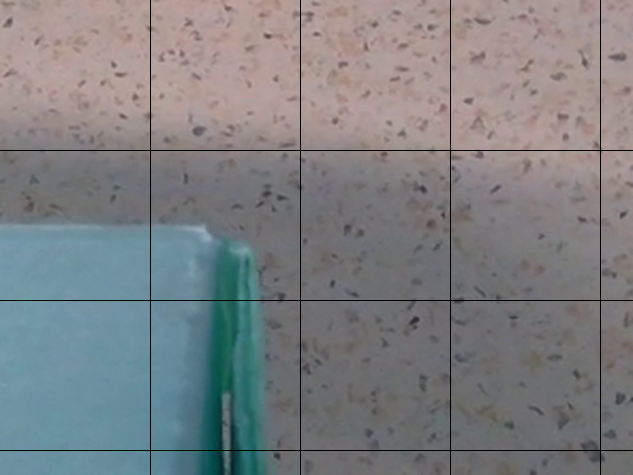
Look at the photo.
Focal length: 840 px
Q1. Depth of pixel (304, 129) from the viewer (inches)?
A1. 8.6 inches

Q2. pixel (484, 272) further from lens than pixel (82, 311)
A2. yep

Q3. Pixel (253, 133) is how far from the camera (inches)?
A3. 8.6 inches

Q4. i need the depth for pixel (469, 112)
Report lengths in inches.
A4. 8.4 inches

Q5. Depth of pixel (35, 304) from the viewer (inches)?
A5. 2.4 inches

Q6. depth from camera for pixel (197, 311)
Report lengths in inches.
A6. 2.4 inches

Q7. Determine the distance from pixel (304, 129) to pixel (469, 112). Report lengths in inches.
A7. 1.6 inches

